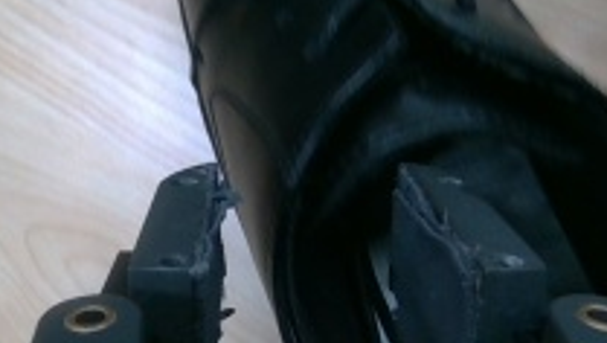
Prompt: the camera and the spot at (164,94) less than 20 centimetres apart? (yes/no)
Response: no

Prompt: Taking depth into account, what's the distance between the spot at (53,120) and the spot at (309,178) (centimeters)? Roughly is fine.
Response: About 18 centimetres.

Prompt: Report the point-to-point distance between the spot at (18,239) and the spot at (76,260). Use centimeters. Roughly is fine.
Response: Around 3 centimetres, point to point.

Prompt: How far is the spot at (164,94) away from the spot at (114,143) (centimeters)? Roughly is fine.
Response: Looks like 3 centimetres.

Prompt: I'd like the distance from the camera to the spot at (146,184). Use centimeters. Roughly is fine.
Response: Looks like 22 centimetres.

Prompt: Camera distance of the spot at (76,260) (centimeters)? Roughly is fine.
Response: Looks like 22 centimetres.

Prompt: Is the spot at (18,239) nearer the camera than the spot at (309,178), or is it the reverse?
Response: That would be the spot at (309,178).

